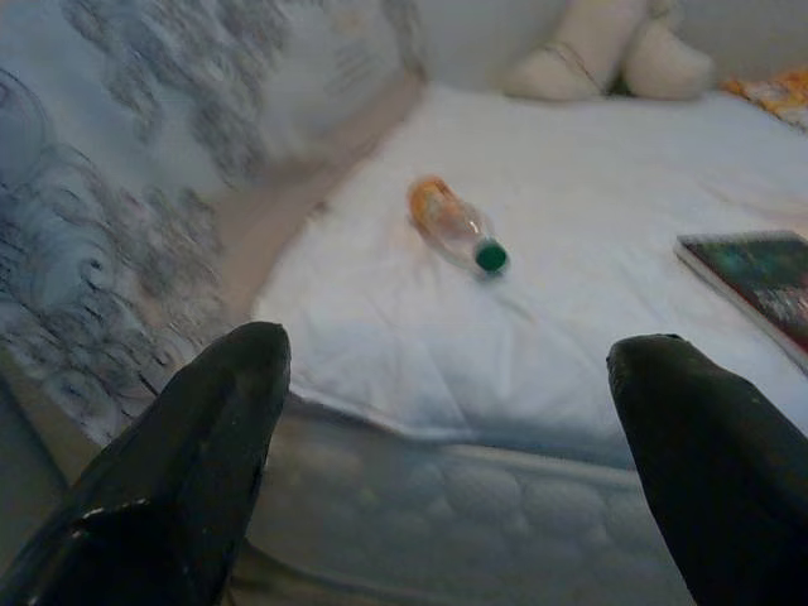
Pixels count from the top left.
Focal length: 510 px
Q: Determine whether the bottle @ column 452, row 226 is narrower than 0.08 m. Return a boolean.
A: true
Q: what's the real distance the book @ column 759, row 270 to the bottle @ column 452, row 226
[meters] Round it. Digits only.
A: 0.32
